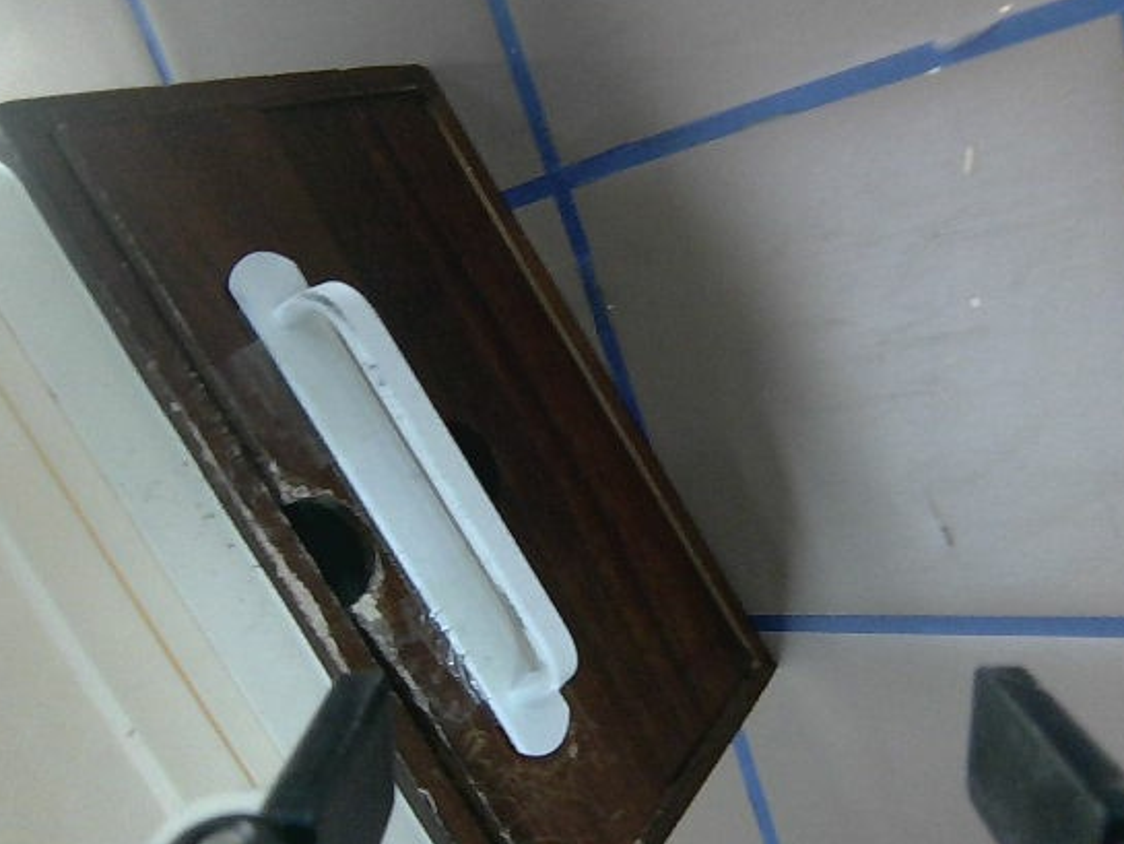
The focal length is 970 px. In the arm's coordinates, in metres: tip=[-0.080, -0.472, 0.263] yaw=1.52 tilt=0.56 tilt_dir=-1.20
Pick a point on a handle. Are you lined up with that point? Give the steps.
Handle: pixel (349, 376)
Going straight down, the gripper lands at: (1003, 292)
Error right in the picture ≈ -0.180 m
Error up in the picture ≈ -0.012 m
Picture right, in the arm's axes = (cos(yaw), sin(yaw)) = (cos(1.52), sin(1.52)) = (0.051, 0.999)
Picture up, in the arm's axes = (-sin(yaw), cos(yaw)) = (-0.999, 0.051)
Move = error right × picture right + error up × picture up = -0.180 × (0.051, 0.999) + (-0.012) × (-0.999, 0.051) = (0.003, -0.180) m
Goal = tip + move = (-0.080, -0.472) + (0.003, -0.180) = (-0.077, -0.652) m
Length of the move = √(0.003² + (-0.180)²) = 0.180 m
Lined up (within 0.02 m)? 0.180 ≥ 0.02, so no
